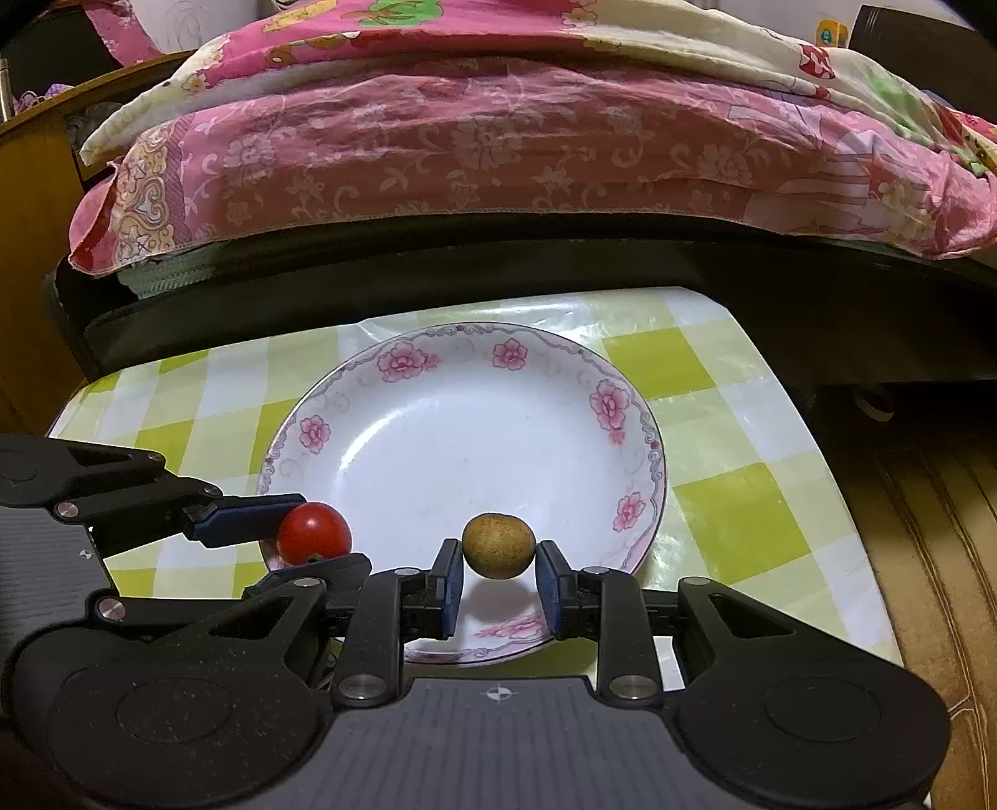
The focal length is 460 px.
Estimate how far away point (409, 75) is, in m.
0.23
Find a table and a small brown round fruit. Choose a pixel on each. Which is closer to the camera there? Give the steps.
Table: at (717, 387), depth ≈ 24.9 cm
Small brown round fruit: at (499, 546), depth ≈ 13.4 cm
Depths: 13.4 < 24.9
Answer: small brown round fruit
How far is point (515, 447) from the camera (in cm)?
22.9
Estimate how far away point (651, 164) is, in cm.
25.3
